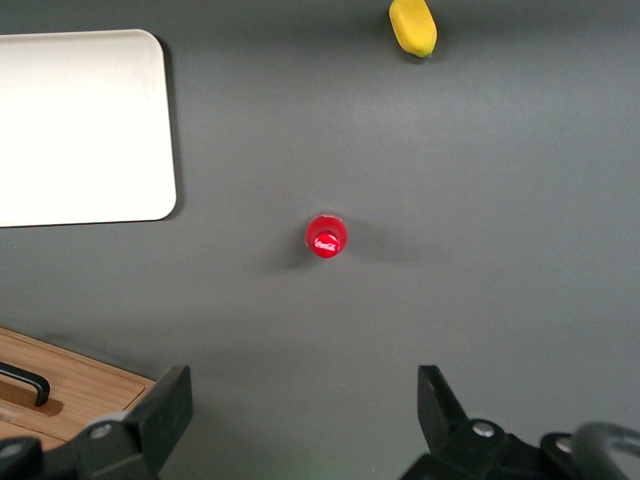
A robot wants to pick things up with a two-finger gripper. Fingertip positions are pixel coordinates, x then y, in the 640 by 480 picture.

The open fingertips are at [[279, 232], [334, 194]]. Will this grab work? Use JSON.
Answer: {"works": false, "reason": "misses"}

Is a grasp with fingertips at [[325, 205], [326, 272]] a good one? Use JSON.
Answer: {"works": true}

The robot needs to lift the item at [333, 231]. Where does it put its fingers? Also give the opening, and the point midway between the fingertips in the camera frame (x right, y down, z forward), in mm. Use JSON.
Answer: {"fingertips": [[298, 241], [351, 233]], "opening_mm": 65, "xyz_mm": [1, -4, 469]}

